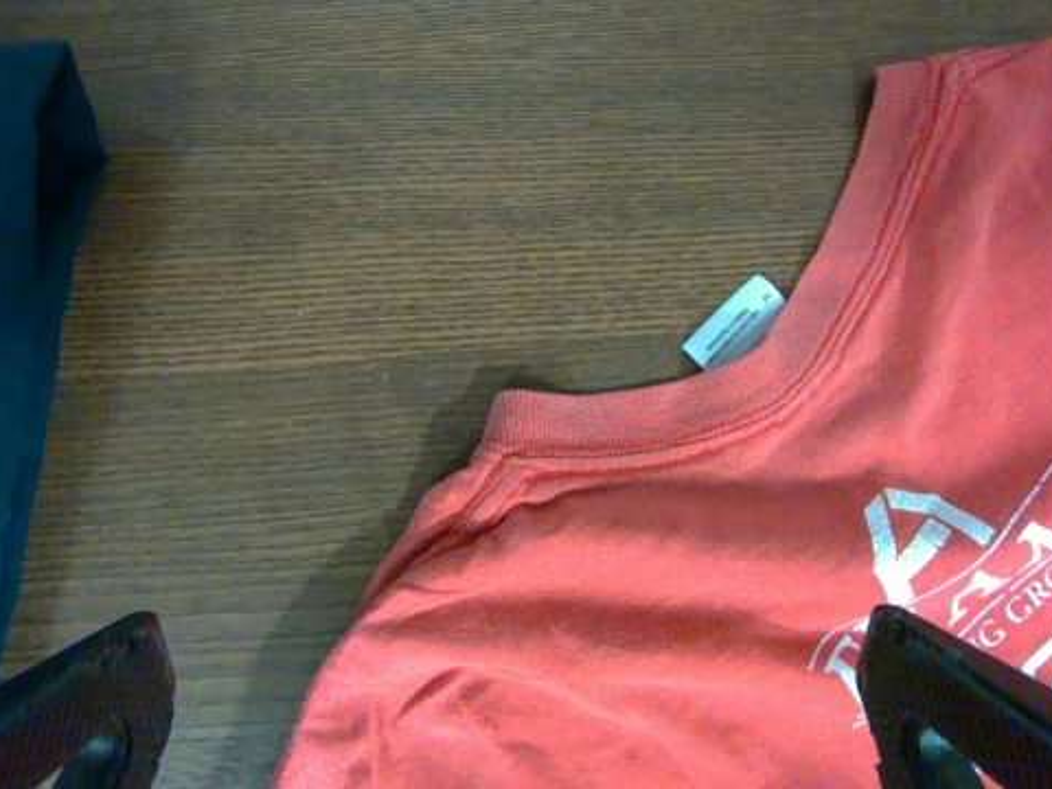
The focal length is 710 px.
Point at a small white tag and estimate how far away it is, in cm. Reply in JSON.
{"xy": [735, 327], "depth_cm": 21.6}
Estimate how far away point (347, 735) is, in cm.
19.6
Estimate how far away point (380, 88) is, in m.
0.212
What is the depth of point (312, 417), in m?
0.207
